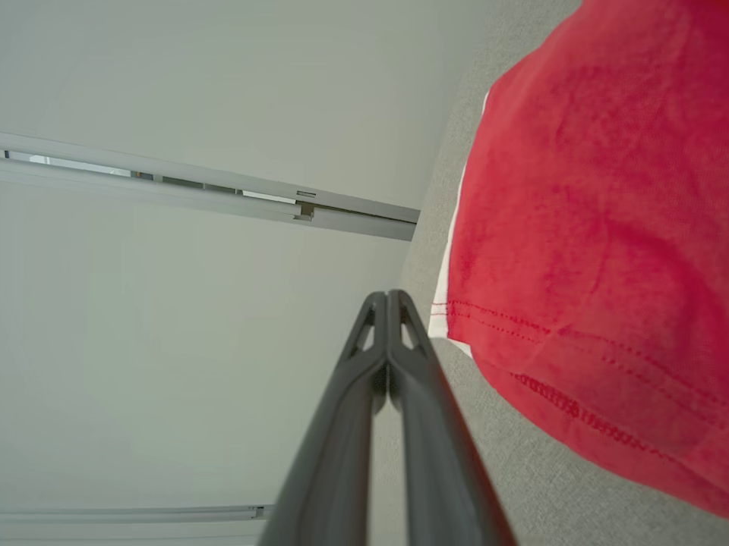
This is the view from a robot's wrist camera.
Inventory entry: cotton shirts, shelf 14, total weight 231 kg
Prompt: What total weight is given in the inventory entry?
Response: 231 kg

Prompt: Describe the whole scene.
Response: A red piece of fabric with stitched hems and a bit of white at its edge lies on a plain grey surface. A grey gripper with two fingers close together reaches in from the bottom of the view. On the left are large pale panels with narrow rails or gaps between them.

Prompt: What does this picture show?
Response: A grey two-fingered gripper points toward a piece of red fabric with white edging lying on a grey surface.

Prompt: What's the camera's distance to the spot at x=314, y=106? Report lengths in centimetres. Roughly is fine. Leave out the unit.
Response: 63

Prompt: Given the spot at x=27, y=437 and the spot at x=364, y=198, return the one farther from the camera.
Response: spot at x=27, y=437

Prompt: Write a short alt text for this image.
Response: Closed grey gripper beside red fabric on a grey surface.

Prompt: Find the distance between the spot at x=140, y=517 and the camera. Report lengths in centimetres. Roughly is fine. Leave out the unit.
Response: 108

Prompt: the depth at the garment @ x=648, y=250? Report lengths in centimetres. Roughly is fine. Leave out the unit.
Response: 10

